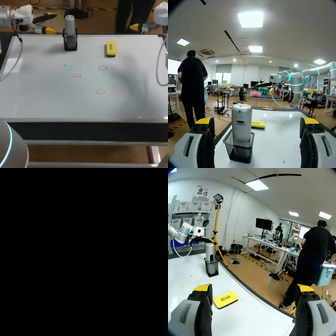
> How far away does the eraser located at (257, 124) sit from the point where this was shot?
around 0.38 meters
> Any idea how far the point at (252, 138) is from the eraser located at (257, 124)?
around 0.22 meters
> Which of the probe located at (241, 121) and the point at (266, 103) is at the front, depth-wise?
the probe located at (241, 121)
> If you stretched a string from the point at (217, 42) straight to the probe located at (241, 121), how long would it be?
around 3.30 meters
